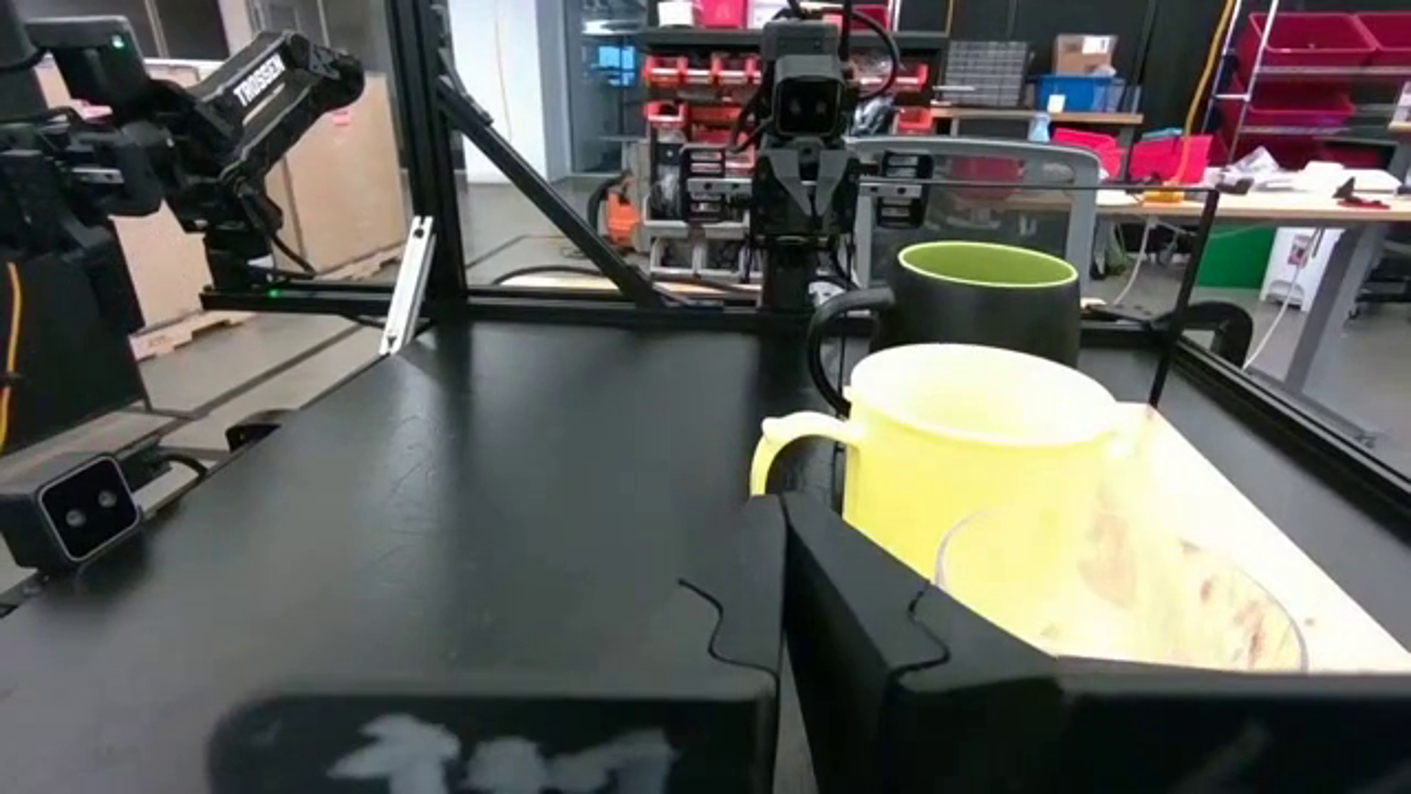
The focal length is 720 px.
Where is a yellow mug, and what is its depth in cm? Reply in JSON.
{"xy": [942, 389], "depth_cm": 25.7}
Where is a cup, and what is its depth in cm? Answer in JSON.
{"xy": [973, 294], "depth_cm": 30.3}
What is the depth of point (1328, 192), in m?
2.267
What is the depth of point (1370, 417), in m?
2.506
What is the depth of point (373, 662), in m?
0.291
